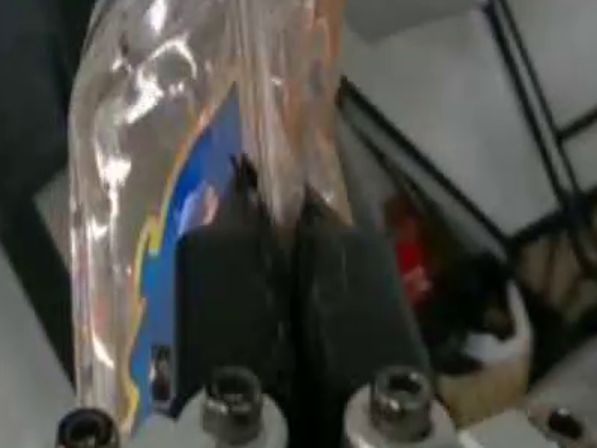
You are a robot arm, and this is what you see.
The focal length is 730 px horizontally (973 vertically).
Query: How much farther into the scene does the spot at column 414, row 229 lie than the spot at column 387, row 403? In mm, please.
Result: around 2783 mm
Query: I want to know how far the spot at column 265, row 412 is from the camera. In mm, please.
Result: around 95 mm
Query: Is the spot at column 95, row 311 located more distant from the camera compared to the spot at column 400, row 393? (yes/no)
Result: yes
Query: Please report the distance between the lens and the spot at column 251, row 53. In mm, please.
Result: around 137 mm
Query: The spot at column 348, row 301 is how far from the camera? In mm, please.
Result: around 112 mm
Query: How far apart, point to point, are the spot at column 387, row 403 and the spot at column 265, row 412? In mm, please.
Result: around 15 mm
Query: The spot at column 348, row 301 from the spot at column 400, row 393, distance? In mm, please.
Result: around 19 mm
